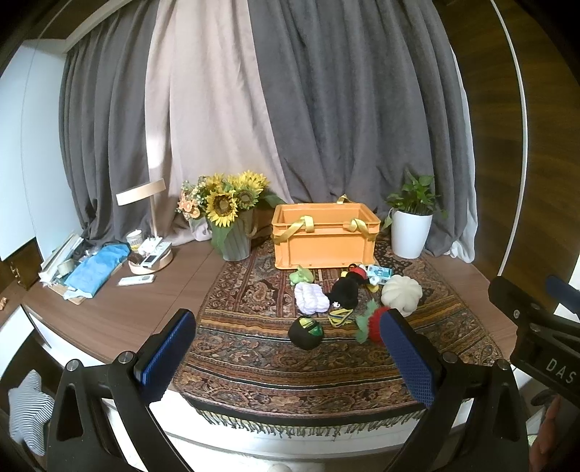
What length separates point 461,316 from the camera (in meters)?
0.390

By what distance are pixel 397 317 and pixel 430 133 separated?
2.365 feet

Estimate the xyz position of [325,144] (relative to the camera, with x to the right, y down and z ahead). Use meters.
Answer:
(0.124, -0.332, 0.663)

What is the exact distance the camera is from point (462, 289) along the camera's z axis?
0.475 m

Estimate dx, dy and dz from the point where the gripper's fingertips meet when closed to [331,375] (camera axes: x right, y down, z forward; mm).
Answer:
(76, 184, 196)

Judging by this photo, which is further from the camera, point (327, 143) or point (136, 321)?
point (327, 143)

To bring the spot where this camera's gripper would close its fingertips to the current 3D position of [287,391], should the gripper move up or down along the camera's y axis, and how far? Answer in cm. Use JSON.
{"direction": "down", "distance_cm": 19.9}

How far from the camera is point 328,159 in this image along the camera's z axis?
68.8 cm

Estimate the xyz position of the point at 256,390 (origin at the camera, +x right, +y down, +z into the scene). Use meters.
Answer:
(-0.051, 0.235, 0.309)

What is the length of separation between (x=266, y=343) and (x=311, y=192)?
0.526 m

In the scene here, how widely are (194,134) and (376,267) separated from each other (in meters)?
0.716

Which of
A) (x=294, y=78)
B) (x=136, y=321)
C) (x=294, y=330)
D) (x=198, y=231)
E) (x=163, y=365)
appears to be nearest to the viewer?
(x=163, y=365)

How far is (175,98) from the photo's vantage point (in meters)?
0.579

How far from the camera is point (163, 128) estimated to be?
25.42 inches

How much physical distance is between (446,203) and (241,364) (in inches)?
28.30

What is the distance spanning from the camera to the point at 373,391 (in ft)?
0.938

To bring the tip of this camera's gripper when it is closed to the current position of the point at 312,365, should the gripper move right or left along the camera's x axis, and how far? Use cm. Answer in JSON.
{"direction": "right", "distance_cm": 4.5}

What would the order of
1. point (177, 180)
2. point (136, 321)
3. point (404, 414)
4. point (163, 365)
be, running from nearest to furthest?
point (163, 365) < point (404, 414) < point (136, 321) < point (177, 180)

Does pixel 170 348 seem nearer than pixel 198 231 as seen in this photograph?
Yes

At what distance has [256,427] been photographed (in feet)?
0.836

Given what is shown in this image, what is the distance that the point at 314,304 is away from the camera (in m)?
0.444

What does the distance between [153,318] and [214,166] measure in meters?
0.523

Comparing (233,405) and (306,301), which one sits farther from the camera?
(306,301)

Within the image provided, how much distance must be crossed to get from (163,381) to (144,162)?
0.923m

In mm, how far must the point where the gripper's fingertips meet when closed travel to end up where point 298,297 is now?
360

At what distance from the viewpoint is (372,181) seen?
0.688 meters

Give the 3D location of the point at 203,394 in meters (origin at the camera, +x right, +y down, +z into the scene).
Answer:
(-0.141, 0.248, 0.295)
